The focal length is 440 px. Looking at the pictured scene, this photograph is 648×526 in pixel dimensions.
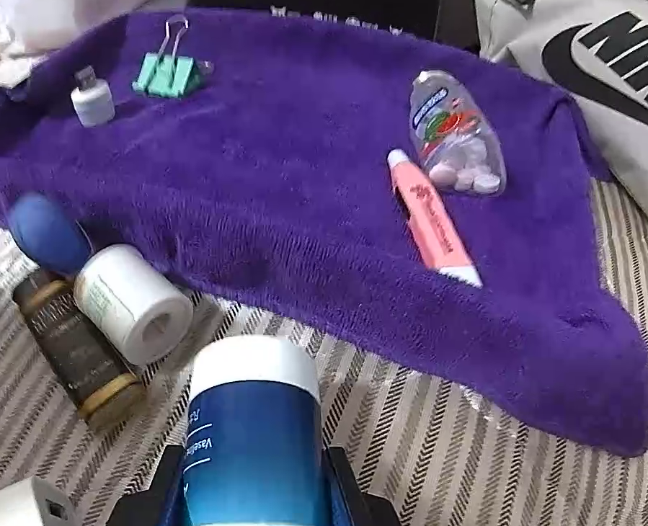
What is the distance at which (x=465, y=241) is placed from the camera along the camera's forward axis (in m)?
0.18

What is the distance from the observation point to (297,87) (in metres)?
0.26

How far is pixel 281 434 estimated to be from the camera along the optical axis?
0.09 m

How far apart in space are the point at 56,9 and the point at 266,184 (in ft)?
0.97

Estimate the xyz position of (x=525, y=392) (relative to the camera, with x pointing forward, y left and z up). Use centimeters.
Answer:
(12.7, -6.5, -3.8)

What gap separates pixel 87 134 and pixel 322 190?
144mm

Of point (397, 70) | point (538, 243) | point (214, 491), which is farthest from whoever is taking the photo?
point (397, 70)

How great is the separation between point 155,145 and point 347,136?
0.10 m

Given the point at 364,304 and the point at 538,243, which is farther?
the point at 538,243

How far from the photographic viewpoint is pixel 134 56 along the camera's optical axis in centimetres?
28.9

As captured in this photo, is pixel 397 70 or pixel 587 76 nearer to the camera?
pixel 587 76

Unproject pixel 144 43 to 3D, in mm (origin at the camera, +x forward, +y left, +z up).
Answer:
(292, 127, 175)

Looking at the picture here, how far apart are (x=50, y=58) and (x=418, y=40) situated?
0.798ft

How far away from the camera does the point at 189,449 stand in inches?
3.64

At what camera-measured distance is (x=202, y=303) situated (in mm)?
156

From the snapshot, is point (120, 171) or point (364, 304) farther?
point (120, 171)

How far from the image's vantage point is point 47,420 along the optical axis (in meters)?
0.12

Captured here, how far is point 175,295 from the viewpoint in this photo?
0.430 feet

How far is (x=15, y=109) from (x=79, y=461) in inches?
8.84

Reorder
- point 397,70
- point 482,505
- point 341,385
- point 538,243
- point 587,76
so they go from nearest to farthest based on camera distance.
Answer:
point 482,505, point 341,385, point 538,243, point 587,76, point 397,70

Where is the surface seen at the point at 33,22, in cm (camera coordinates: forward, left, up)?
(30.4, 25.0, 24.2)

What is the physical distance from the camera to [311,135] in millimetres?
224
